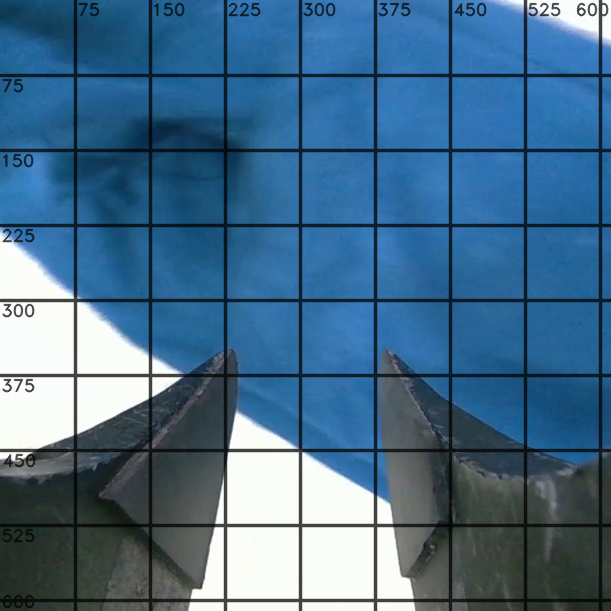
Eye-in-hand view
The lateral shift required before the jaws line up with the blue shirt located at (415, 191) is 1.7 inches right.
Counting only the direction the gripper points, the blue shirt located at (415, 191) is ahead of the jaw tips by 3.3 inches.
